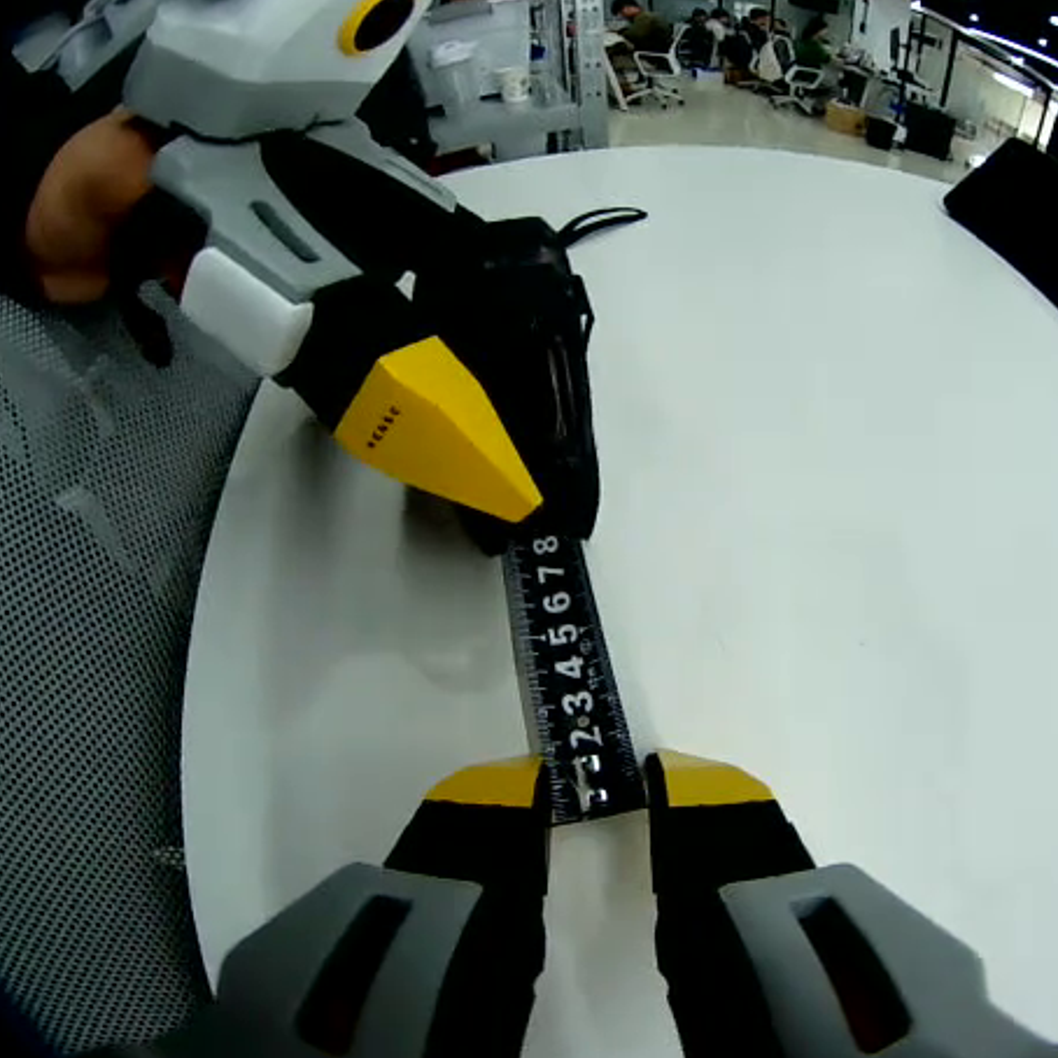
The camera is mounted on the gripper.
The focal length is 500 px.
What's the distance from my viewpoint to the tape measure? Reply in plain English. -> The tape measure sits 11.7 centimeters from the camera.
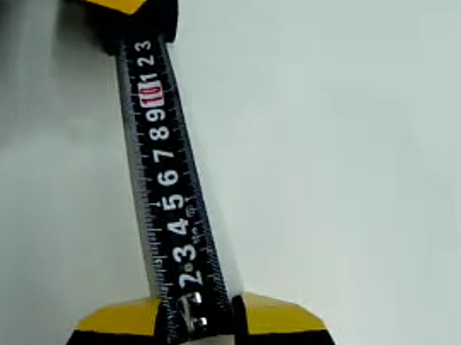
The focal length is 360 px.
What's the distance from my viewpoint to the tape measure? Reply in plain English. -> The tape measure sits 11.3 centimeters from the camera.
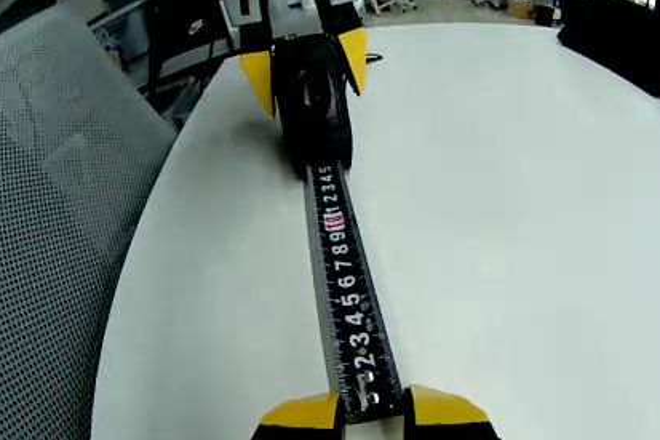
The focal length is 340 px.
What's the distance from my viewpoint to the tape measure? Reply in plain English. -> The tape measure sits 12.0 centimeters from the camera.
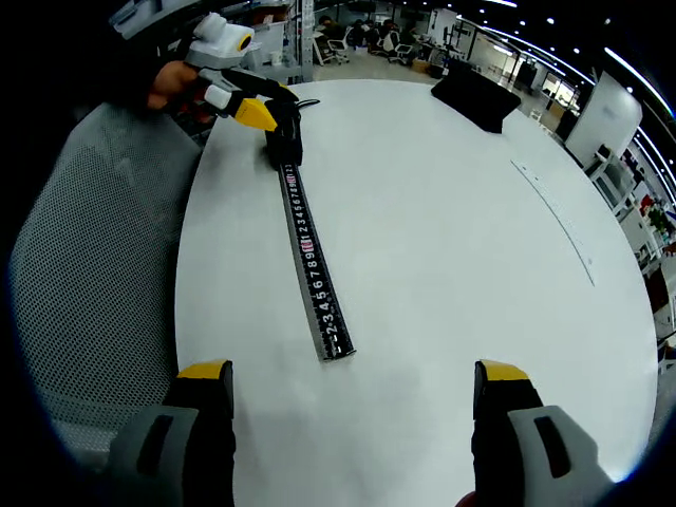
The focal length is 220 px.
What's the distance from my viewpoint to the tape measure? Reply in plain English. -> The tape measure sits 16.3 centimeters from the camera.
